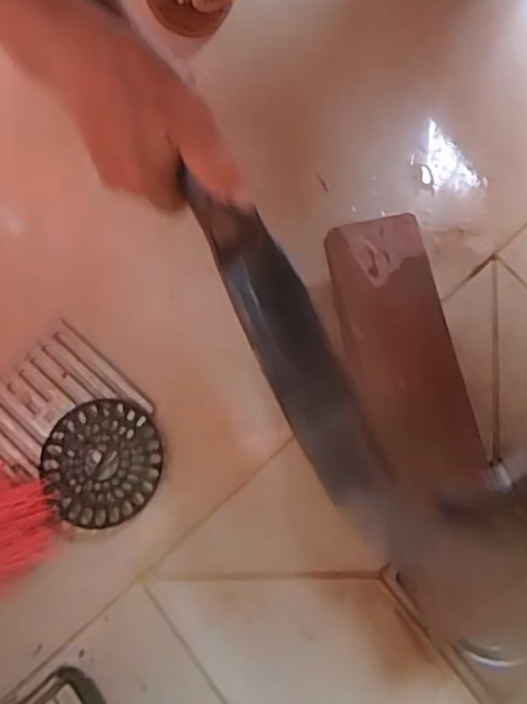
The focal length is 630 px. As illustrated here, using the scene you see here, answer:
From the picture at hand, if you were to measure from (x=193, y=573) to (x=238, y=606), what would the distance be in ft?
0.10

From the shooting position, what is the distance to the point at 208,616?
40.3 centimetres

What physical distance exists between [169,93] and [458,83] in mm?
237

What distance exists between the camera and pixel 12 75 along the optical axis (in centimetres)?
44.9

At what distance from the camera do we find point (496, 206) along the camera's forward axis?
0.41 meters

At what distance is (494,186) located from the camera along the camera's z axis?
413 millimetres

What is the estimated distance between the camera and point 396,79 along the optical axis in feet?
1.39

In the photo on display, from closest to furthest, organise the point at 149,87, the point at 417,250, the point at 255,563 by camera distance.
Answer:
the point at 149,87
the point at 417,250
the point at 255,563

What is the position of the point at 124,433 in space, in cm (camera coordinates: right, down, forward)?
(-8.3, 4.6, 41.4)

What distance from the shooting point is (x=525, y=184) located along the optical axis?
41.0cm

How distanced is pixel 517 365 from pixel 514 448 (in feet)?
0.16

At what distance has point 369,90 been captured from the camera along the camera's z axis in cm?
42.2

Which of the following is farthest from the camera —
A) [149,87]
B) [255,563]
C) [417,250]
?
[255,563]

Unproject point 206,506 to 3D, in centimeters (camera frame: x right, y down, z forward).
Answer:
(-3.2, 8.7, 40.8)

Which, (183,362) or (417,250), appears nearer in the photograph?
(417,250)

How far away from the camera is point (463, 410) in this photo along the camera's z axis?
0.33m

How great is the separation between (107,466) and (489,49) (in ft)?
1.27

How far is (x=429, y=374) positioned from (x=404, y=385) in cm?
1.4

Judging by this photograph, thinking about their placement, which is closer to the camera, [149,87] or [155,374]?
[149,87]

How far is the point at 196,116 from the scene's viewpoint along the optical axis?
29.7 cm

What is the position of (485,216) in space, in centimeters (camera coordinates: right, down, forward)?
(15.1, -9.2, 41.1)

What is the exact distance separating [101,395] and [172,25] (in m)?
0.27
